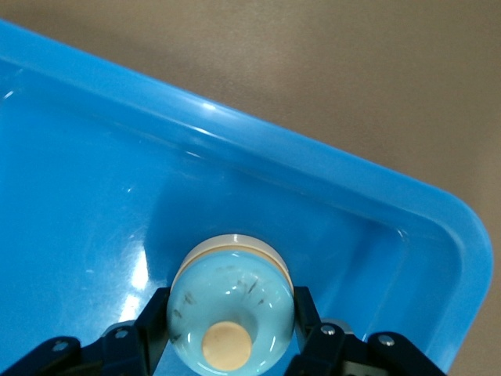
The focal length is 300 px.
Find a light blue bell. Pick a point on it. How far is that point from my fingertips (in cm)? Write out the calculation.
Where the fingertips would meet: at (232, 299), depth ~ 16.4 cm
Light blue bell: at (231, 309), depth ~ 11.7 cm
Forward = object depth - fingertip depth = 11.7 - 16.4 = -4.7 cm
Right of the fingertips ~ 0.3 cm
Down from the fingertips ~ -1.3 cm
Distance = sqrt(forward**2 + right**2 + down**2) = sqrt((-4.7)**2 + 0.3**2 + (-1.3)**2) = 4.9 cm
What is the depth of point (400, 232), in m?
0.154
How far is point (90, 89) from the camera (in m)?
0.118
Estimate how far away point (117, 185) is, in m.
0.152
